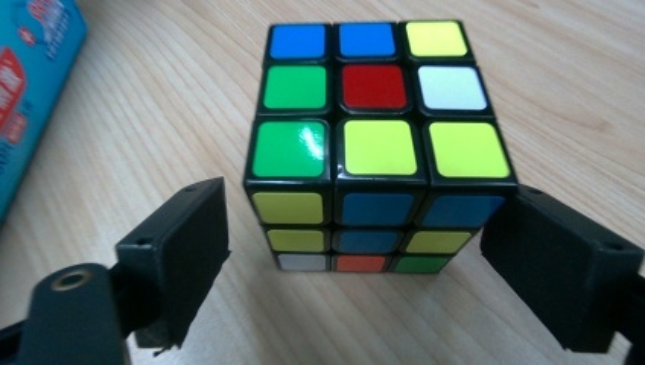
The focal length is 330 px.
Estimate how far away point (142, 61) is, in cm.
17.3
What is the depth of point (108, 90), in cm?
16.1
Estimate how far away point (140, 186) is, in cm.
13.1
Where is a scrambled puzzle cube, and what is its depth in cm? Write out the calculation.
Position in the image: (379, 175)
Edges: (250, 146), (504, 146)
Size in pixels = 504 - 250 = 254 px
Real size: about 4.9 cm
Distance = focal length * real size / size in pixels = 330 * 4.9 / 254 = 6.4 cm
